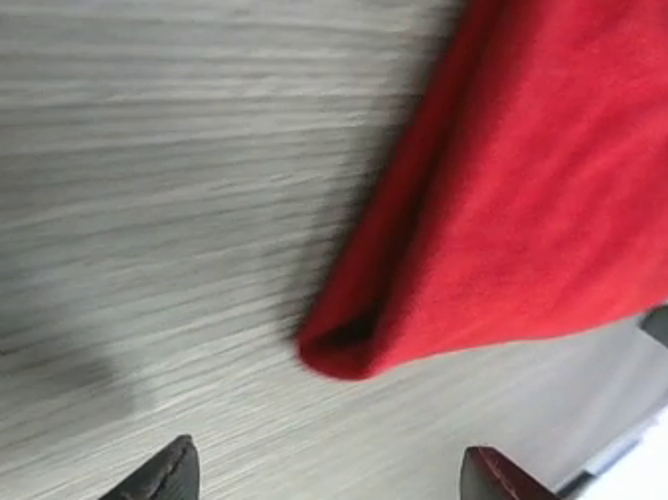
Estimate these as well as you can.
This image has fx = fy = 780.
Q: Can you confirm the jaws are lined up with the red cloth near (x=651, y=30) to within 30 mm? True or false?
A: False
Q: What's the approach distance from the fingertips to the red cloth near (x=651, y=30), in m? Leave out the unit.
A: 0.077
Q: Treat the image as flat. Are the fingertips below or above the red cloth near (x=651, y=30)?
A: Below
